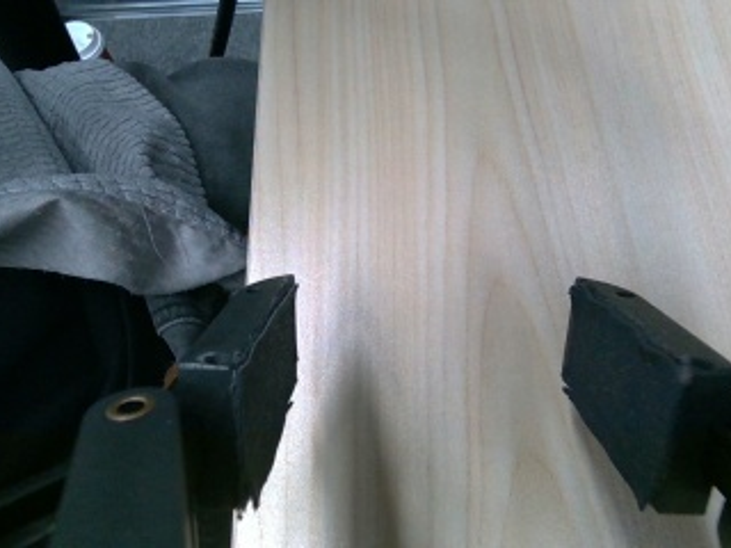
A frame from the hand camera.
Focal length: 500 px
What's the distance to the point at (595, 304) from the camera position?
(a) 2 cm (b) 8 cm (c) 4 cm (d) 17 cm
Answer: (b) 8 cm
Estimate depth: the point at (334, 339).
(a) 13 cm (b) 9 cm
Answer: (a) 13 cm
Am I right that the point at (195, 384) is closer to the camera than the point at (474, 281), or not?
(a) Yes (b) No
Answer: (a) Yes
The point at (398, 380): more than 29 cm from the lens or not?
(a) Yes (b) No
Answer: (b) No
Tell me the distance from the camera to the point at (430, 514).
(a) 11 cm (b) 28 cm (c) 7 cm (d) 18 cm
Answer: (a) 11 cm
